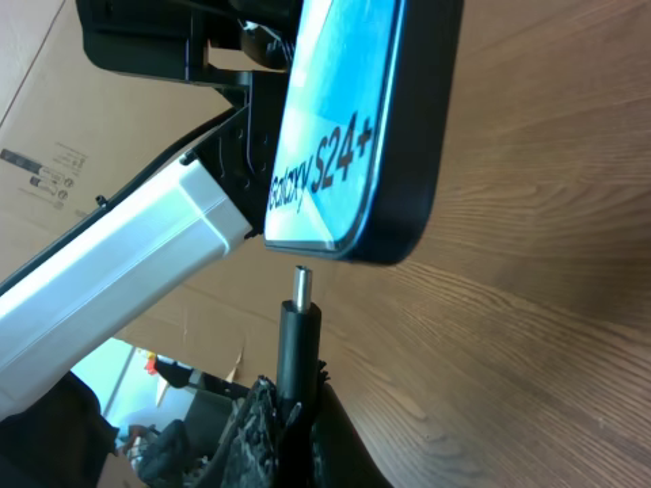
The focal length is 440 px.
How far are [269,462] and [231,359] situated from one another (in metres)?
0.88

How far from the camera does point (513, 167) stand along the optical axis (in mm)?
550

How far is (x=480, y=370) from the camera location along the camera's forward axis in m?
0.46

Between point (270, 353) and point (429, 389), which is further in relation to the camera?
point (270, 353)

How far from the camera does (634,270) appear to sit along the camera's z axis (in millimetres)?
360

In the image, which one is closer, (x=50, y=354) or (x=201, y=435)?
(x=50, y=354)

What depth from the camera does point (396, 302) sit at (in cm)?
66.3

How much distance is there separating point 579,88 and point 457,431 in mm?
399

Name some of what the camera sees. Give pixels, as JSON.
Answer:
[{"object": "charger", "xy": [299, 293]}]

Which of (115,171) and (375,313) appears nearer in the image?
(375,313)

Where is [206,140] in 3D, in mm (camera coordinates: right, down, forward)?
(-59, -52, 217)

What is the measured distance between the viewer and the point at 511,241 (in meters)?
0.50

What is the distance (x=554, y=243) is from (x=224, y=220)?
0.35 meters

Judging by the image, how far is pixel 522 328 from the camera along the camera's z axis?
43.4cm

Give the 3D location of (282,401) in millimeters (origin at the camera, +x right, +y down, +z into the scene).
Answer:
(-8, 29, 80)

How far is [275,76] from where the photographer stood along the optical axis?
0.21 m

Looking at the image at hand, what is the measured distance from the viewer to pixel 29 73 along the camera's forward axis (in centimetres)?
76.7

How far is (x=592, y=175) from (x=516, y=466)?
28.0 cm
